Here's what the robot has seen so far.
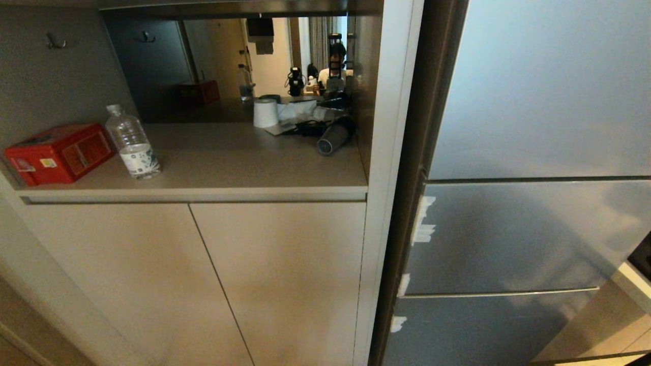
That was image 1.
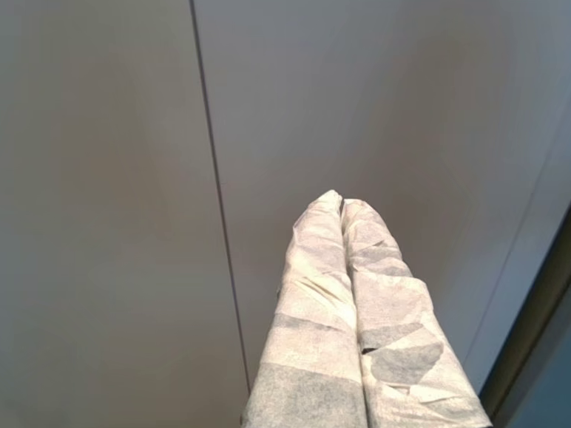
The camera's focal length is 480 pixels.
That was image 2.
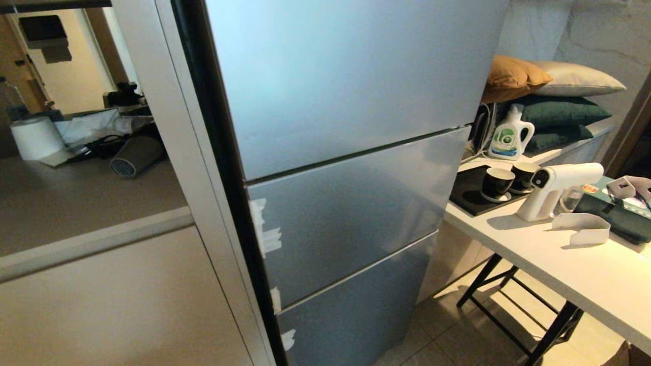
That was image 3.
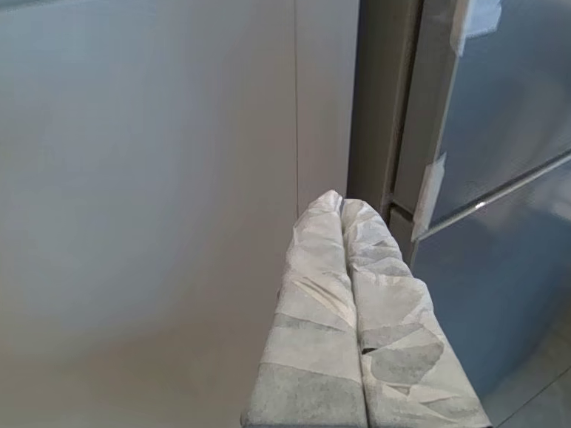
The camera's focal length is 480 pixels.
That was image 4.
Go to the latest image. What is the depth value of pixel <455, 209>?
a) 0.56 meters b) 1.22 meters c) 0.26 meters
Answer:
a) 0.56 meters
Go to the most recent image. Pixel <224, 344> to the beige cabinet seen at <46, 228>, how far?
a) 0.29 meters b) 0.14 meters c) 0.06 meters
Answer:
a) 0.29 meters
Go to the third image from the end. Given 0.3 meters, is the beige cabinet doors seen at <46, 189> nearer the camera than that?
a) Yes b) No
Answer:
b) No
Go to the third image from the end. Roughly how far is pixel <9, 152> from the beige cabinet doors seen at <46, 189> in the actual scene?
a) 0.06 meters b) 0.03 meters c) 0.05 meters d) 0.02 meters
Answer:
a) 0.06 meters
